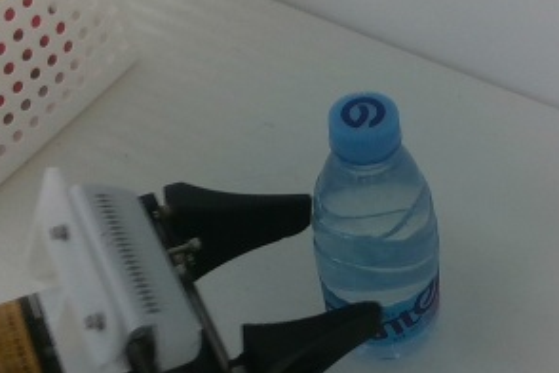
<question>Do you know how wide the bottle seen at x=375, y=215 is, in metres? Round it. Number only.</question>
<answer>0.06</answer>
<question>Do you know how wide the blue cap seen at x=366, y=130 is, in metres? Round it. Number only.</question>
<answer>0.03</answer>
